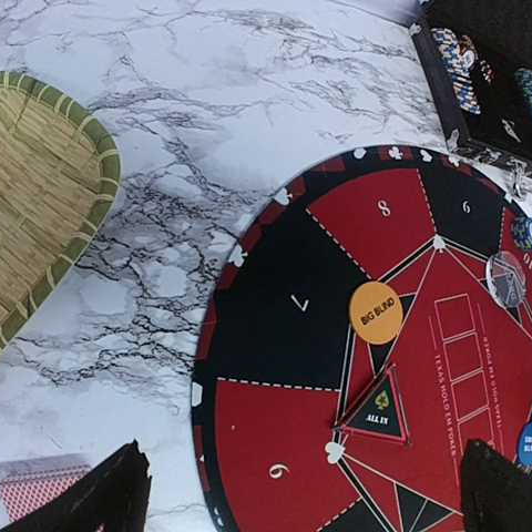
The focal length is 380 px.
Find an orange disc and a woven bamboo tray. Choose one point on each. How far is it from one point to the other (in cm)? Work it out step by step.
Orange disc: at (375, 305), depth ≈ 28.6 cm
Woven bamboo tray: at (30, 165), depth ≈ 20.1 cm
Gap across the image ≈ 25.9 cm
Depth gap = 28.6 − 20.1 = 8.5 cm
Straight-line distance = √(gap across the image² + depth gap²) = √(25.9² + 8.5²) = 27.3 cm
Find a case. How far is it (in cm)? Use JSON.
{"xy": [520, 38], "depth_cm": 41.7}
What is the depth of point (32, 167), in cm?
20.1
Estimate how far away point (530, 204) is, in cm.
42.2
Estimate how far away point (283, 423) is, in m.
0.238
